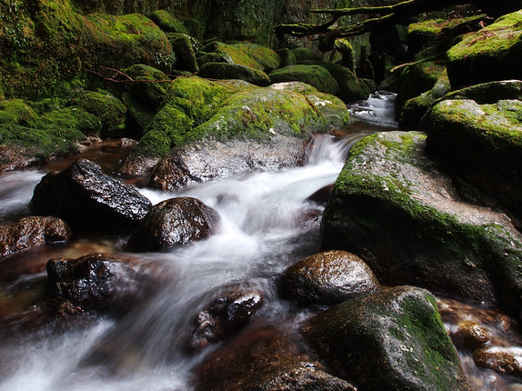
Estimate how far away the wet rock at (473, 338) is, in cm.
235.4
